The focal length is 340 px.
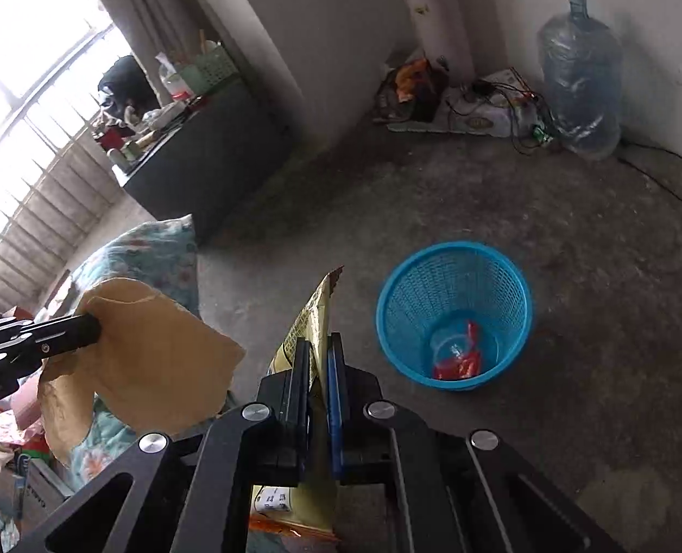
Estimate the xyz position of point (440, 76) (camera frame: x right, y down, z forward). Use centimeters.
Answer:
(33.4, -64.3, 90.9)

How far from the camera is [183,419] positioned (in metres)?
0.168

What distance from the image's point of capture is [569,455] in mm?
453

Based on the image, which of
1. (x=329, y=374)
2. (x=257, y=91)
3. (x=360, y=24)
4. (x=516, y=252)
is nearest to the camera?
(x=329, y=374)

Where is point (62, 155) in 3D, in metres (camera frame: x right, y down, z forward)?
(-1.823, -0.792, 1.518)

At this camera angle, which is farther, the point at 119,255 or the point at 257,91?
the point at 257,91

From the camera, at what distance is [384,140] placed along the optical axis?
111.6 cm

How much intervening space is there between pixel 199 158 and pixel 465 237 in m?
0.877

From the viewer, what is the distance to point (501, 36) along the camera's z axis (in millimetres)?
848

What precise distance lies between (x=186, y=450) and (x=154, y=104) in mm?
1536

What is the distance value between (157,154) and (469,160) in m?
0.986

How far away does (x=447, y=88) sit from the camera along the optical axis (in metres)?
0.935

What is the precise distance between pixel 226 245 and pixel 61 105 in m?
1.678

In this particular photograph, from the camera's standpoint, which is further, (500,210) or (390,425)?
(500,210)

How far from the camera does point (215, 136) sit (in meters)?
1.021

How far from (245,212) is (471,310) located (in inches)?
34.53

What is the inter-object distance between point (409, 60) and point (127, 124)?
1178 mm

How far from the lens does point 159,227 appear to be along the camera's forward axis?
2.050ft

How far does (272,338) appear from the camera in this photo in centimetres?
85.2

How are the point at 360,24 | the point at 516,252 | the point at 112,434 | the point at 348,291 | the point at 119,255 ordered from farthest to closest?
the point at 360,24, the point at 348,291, the point at 516,252, the point at 119,255, the point at 112,434

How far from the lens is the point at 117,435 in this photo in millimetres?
260

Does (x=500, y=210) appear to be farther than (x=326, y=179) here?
No

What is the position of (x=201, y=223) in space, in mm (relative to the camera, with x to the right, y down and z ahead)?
(-508, -193, 1137)
